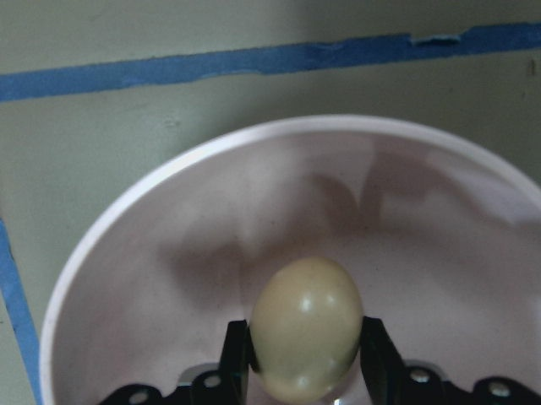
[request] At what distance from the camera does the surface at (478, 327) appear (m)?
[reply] It's roughly 0.141 m from the lens.
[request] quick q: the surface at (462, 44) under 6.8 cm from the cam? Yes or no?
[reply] no
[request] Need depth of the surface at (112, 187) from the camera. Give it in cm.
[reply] Estimated at 16.0 cm.
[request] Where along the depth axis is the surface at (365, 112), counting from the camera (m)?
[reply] The depth is 0.154 m.
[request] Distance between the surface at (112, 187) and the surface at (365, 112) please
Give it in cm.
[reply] I'd say 10.6 cm.
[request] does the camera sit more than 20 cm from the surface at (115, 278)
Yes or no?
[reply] no
